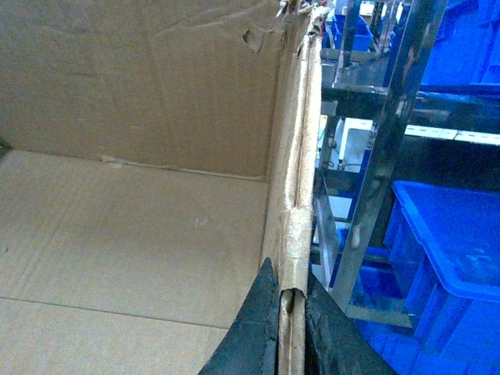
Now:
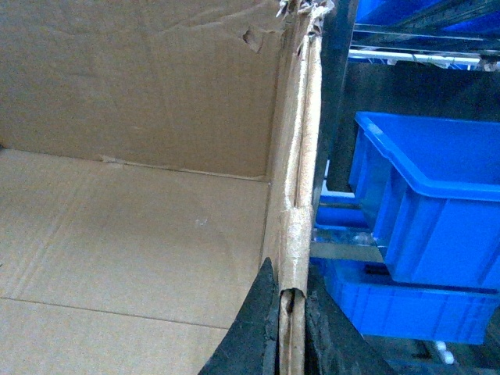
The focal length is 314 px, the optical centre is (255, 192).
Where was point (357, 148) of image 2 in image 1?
[393, 213]
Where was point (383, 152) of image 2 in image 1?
[418, 238]
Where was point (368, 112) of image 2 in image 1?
[405, 182]
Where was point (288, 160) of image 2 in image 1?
on the gripper
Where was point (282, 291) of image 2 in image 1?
on the gripper
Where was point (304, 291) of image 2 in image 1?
on the gripper
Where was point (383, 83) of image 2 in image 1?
[422, 156]
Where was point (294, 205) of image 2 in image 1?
moved
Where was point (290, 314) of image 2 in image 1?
on the gripper
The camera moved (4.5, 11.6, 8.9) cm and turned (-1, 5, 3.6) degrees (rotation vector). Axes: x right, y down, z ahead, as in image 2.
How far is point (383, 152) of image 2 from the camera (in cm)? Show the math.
In image 1: (418, 238)
Lens distortion: small
Without the rotation = (418, 238) rotated by (1, -5, -3.6) degrees = (387, 222)
Parallax in y = 222 - 152 = 70 px
Pixels from centre = 222 - 192 = 30 px
Depth = (focal length * move down - pixels from centre * move ahead) / parallax = (314 * 11.6 - 30 * 8.9) / 70 = (3642.4 - 267) / 70 = 3375.4 / 70 = 48.2 cm
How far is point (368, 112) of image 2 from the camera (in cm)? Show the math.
In image 1: (405, 182)
Lens distortion: small
Without the rotation = (405, 182) rotated by (1, -5, -3.6) degrees = (372, 169)
Parallax in y = 169 - 112 = 57 px
Pixels from centre = 169 - 192 = -23 px
Depth = (focal length * move down - pixels from centre * move ahead) / parallax = (314 * 11.6 - (-23) * 8.9) / 57 = (3642.4 - (-204.7)) / 57 = 3847.1 / 57 = 67.5 cm
